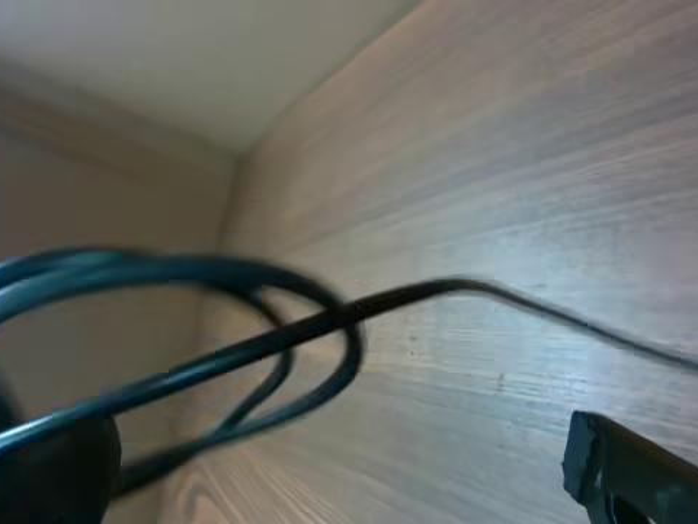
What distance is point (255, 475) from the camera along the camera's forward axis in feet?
1.778

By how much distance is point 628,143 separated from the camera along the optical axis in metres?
0.259

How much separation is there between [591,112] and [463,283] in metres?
0.136

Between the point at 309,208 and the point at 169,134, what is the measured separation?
0.439 metres

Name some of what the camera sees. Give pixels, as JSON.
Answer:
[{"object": "thin cable", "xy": [617, 342]}]

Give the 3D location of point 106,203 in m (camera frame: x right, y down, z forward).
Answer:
(-0.432, -0.105, 0.839)

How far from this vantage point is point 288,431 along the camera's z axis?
502 millimetres

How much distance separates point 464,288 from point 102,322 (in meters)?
0.706

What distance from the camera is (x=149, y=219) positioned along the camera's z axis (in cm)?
86.9

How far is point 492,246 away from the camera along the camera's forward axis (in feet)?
1.066

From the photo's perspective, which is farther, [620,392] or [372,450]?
[372,450]

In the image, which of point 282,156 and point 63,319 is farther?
point 63,319

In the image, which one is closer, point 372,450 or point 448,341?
point 448,341

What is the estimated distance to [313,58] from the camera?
2.099 ft

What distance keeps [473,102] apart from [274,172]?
433 millimetres

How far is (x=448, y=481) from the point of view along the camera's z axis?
30.5cm

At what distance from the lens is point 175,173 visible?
0.895 metres

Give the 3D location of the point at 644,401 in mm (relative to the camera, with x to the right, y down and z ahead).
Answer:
(139, 65, 219)
